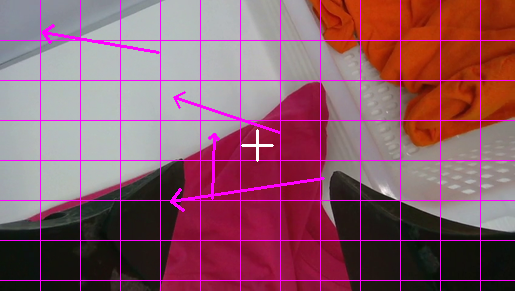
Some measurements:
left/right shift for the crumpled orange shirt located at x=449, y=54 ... Right 159 millimetres.
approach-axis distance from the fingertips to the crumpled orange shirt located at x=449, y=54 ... 112 millimetres.
